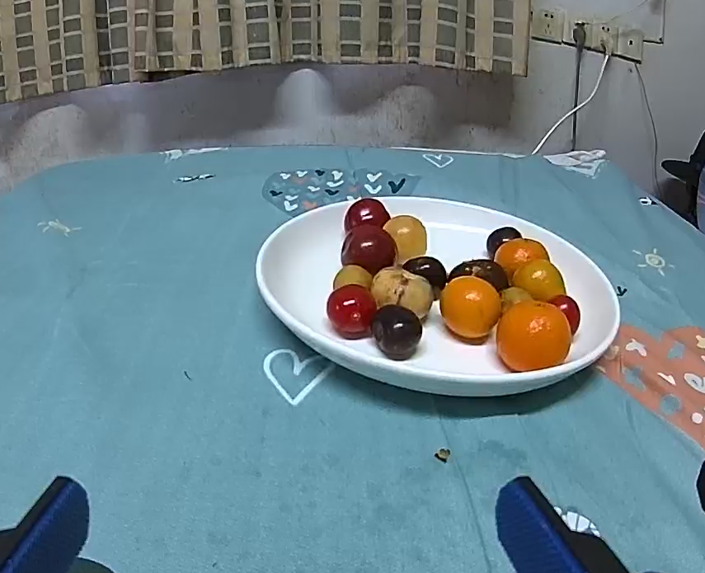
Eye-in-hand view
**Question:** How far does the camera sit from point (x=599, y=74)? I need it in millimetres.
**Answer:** About 1129 mm.

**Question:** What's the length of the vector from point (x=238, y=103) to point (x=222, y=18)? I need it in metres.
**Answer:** Around 0.255 m.

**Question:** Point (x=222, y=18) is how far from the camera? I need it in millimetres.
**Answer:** Close to 865 mm.

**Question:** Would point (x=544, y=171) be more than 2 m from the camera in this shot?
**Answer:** Nope.

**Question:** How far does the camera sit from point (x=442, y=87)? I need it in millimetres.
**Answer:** Approximately 1134 mm.

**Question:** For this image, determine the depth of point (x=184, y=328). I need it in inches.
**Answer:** The camera is 12.7 in from point (x=184, y=328).

